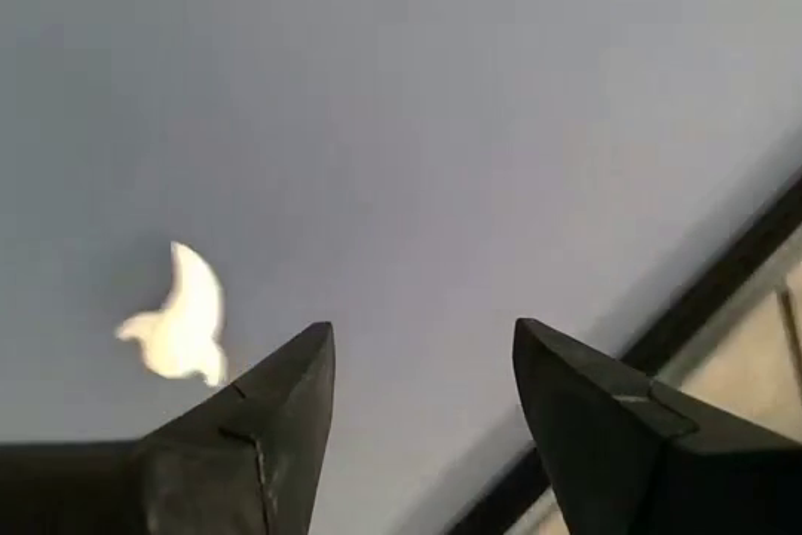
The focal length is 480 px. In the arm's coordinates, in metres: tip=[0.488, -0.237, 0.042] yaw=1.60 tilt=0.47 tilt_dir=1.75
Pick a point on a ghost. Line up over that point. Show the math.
Ghost: pixel (181, 318)
Where the gripper would land: (346, 294)
Offset right in the picture ≈ -0.046 m
Offset up in the picture ≈ -0.001 m
Picture right, in the arm's axes = (cos(yaw), sin(yaw)) = (cos(1.60), sin(1.60)) = (-0.029, 1.000)
Picture up, in the arm's axes = (-sin(yaw), cos(yaw)) = (-1.000, -0.029)
Move = offset right × picture right + offset up × picture up = -0.046 × (-0.029, 1.000) + (-0.001) × (-1.000, -0.029) = (0.002, -0.046) m
Target = tip + move = (0.488, -0.237) + (0.002, -0.046) = (0.490, -0.283) m
Distance to move = √(0.002² + (-0.046)²) = 0.046 m
Lined up to begin with (within 0.02 m)? 0.046 ≥ 0.02, so no
